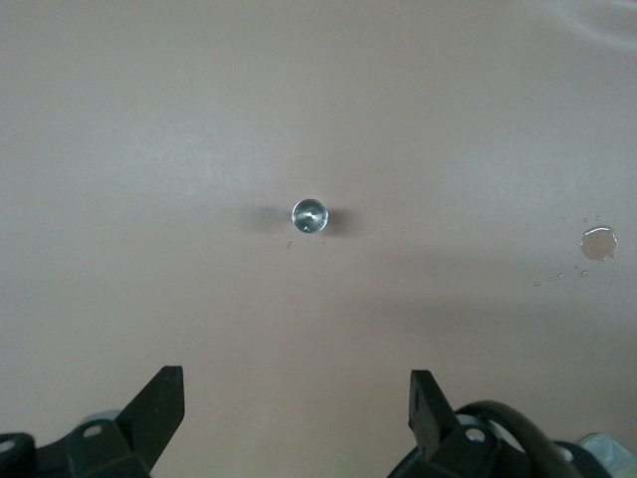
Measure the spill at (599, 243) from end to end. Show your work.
Physical size ~ 5.8 cm
Opposite edges: (582, 249), (615, 238)
Size in the image = sqrt((615 - 582)**2 + (249 - 238)**2) = 35 px
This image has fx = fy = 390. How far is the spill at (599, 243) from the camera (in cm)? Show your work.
Depth = focal length * physical size / size in the image = 390 * 5.8 / 35 = 64.6 cm
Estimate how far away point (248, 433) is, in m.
0.68
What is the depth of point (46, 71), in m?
0.61
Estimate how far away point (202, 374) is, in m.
0.67
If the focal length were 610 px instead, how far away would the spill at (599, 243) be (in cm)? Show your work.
Depth = focal length * physical size / size in the image = 610 * 5.8 / 35 = 101.1 cm
